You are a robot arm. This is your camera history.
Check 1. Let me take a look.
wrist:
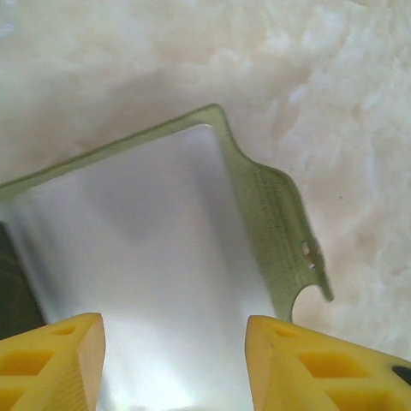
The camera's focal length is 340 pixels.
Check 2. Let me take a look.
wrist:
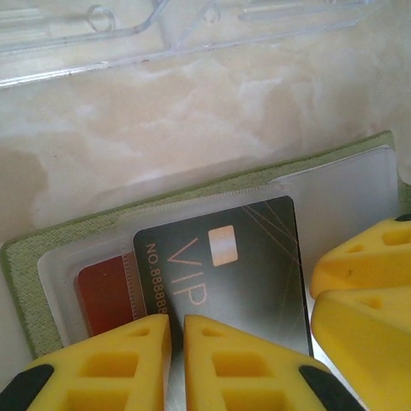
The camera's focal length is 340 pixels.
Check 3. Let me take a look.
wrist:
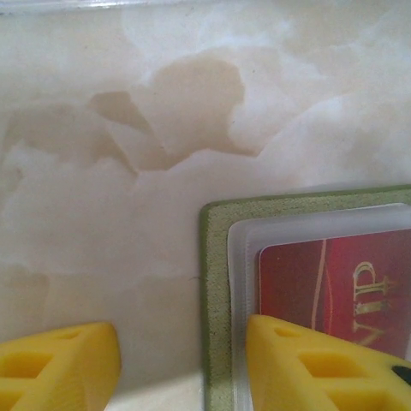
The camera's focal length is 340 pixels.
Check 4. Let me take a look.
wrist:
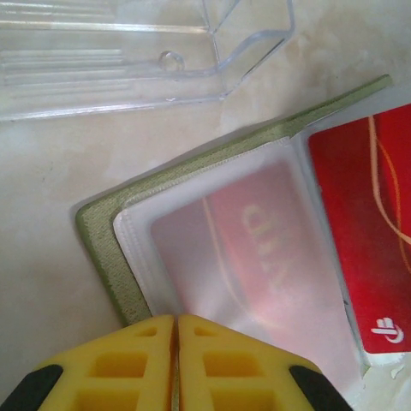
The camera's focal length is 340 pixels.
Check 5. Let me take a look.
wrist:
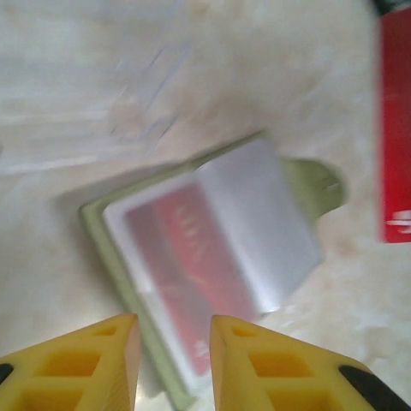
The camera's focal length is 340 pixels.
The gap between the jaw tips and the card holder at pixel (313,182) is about 19.0 cm.
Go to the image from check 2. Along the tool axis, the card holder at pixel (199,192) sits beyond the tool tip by 3.1 cm.
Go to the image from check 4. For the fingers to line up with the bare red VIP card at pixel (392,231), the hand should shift 7.0 cm to the right.
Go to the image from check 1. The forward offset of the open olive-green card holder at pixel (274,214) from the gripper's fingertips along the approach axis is 9.1 cm.
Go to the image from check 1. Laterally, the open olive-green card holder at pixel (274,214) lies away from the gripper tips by 5.3 cm to the right.
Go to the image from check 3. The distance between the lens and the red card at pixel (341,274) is 10.8 cm.
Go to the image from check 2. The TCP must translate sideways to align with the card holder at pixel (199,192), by 0.8 cm to the right.
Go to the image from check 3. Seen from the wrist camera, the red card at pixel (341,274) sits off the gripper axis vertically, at 0.5 cm up.
